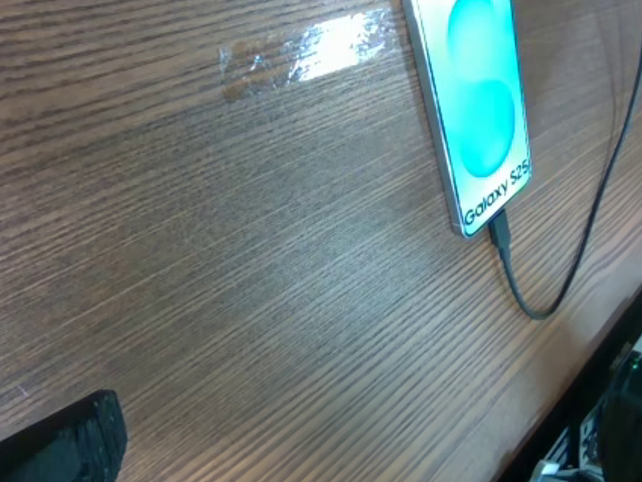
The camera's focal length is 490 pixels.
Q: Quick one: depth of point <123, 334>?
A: It's about 16.2 cm away.
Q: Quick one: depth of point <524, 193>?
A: It's about 30.4 cm away.
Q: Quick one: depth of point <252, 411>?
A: It's about 20.3 cm away.
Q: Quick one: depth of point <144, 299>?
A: It's about 16.4 cm away.
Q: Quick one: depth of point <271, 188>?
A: It's about 18.5 cm away.
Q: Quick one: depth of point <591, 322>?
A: It's about 44.2 cm away.
